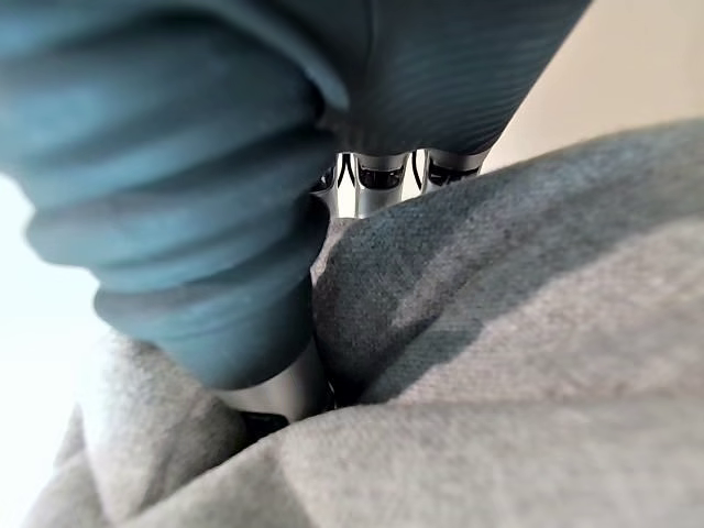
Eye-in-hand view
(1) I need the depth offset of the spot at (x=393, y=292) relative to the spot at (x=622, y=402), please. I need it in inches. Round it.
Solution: 1 inch
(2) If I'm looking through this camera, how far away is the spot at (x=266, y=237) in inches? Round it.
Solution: 2 inches
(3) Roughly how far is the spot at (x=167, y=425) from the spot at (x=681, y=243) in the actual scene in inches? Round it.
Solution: 4 inches
